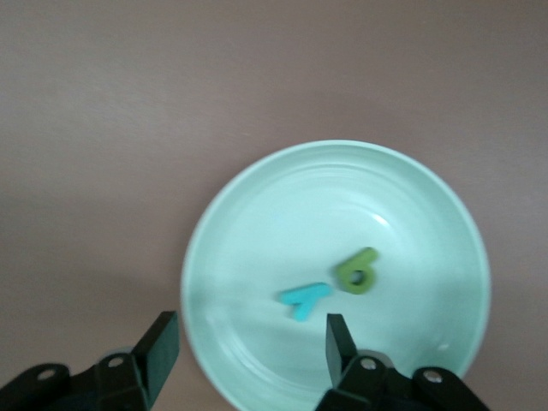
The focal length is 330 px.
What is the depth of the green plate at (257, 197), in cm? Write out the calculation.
Physical size ≈ 19.6 cm
Edges: (181, 306), (480, 237)
Size in the image = √((480 − 181)² + (306 − 237)²) = 307 px
Depth = focal length × physical size ÷ size in the image = 330 × 19.6 ÷ 307 = 21.1 cm
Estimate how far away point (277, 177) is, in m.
0.222
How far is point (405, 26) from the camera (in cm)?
23.3
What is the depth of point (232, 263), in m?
0.230
